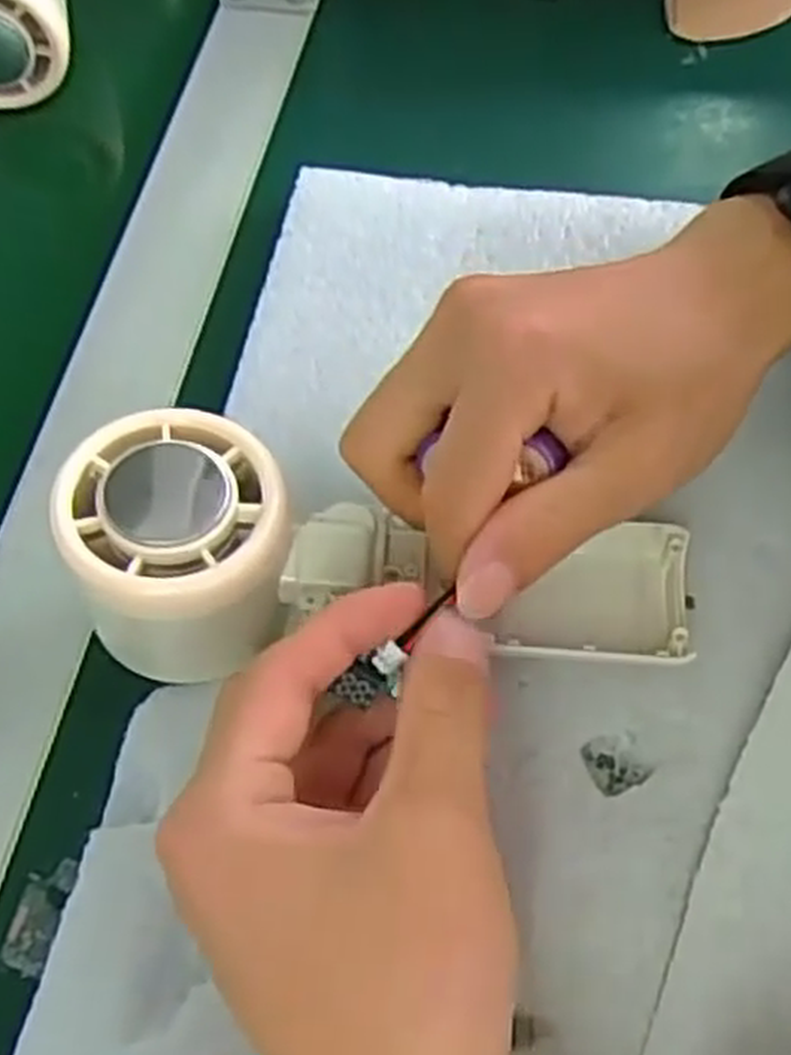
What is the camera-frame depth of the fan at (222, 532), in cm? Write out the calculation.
Opposite edges: (57, 552), (684, 528)
Actual span across the line of sight ~ 17.3 cm
Span in the image = sqrt((684 - 57)**2 + (552 - 528)**2) = 627 px
Focal length ~ 1040 px
Distance from the camera = focal length * actual span / span in the image = 1040 * 17.3 / 627 = 28.7 cm
